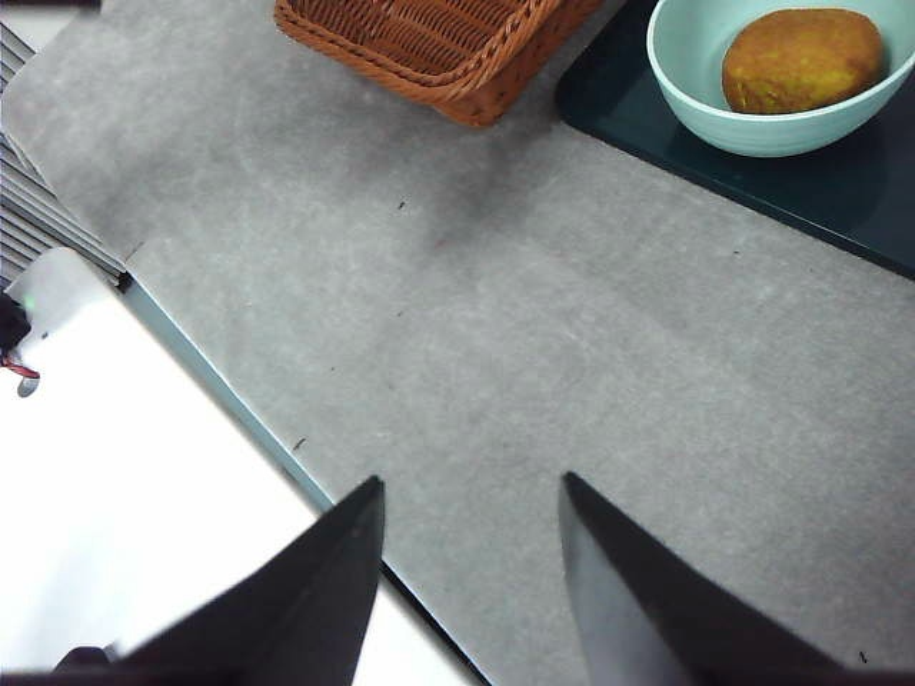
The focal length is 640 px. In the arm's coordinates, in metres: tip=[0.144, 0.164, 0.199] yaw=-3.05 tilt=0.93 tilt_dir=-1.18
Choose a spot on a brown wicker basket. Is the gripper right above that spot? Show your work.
Brown wicker basket: pixel (481, 77)
Going straight down, the gripper lands at: (625, 604)
Error right in the picture ≈ -0.037 m
Error up in the picture ≈ 0.254 m
Picture right, in the arm's axes = (cos(yaw), sin(yaw)) = (cos(-3.05), sin(-3.05)) = (-0.996, -0.091)
Picture up, in the arm's axes = (-sin(yaw), cos(yaw)) = (0.091, -0.996)
Move = error right * picture right + error up * picture up = -0.037 * (-0.996, -0.091) + 0.254 * (0.091, -0.996) = (0.060, -0.250) m
Goal = tip + move = (0.144, 0.164) + (0.060, -0.250) = (0.204, -0.086) m
Length of the move = sqrt(0.060^2 + (-0.250)^2) = 0.257 m
Lined up (within 0.02 m)? 0.257 >= 0.02, so no
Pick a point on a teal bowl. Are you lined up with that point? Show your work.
Teal bowl: pixel (691, 32)
Going straight down, the gripper lands at: (625, 604)
Error right in the picture ≈ 0.071 m
Error up in the picture ≈ 0.270 m
Picture right, in the arm's axes = (cos(yaw), sin(yaw)) = (cos(-3.05), sin(-3.05)) = (-0.996, -0.091)
Picture up, in the arm's axes = (-sin(yaw), cos(yaw)) = (0.091, -0.996)
Move = error right * picture right + error up * picture up = 0.071 * (-0.996, -0.091) + 0.270 * (0.091, -0.996) = (-0.046, -0.275) m
Goal = tip + move = (0.144, 0.164) + (-0.046, -0.275) = (0.098, -0.111) m
Length of the move = sqrt((-0.046)^2 + (-0.275)^2) = 0.279 m
Lined up (within 0.02 m)? 0.279 >= 0.02, so no
